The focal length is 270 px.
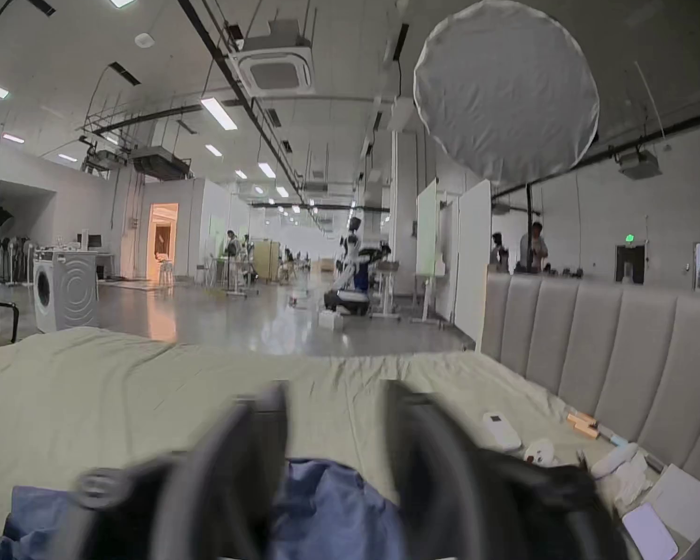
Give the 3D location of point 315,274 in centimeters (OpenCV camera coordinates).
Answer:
(-94.3, -15.7, 715.0)

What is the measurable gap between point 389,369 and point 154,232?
812.8 centimetres

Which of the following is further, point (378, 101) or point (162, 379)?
point (378, 101)

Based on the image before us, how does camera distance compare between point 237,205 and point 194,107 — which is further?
point 237,205

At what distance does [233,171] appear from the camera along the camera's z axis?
24.124ft

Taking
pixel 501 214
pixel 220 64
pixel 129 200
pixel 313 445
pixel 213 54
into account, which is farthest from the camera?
pixel 501 214

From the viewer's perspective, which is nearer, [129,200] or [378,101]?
[378,101]

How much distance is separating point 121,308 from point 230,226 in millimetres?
4693

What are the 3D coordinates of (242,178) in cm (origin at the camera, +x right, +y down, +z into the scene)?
(-332.6, -314.6, 746.4)

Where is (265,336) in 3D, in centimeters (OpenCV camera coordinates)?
(-94.8, 64.0, 287.5)

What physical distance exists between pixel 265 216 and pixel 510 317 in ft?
24.605

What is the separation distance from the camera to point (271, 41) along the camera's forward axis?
2.249m

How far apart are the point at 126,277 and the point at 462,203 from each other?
8.080 m

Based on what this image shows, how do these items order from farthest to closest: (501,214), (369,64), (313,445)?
(501,214), (369,64), (313,445)

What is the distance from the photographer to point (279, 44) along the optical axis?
2.254 metres

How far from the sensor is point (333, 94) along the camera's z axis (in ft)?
18.248

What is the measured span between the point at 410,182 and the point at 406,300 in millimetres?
2794

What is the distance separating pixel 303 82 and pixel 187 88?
3.614 m

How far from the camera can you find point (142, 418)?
1.400 feet

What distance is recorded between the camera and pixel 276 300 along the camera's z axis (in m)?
5.182

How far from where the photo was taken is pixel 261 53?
7.476ft

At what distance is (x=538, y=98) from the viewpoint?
2.390 ft

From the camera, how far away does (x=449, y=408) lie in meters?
0.634
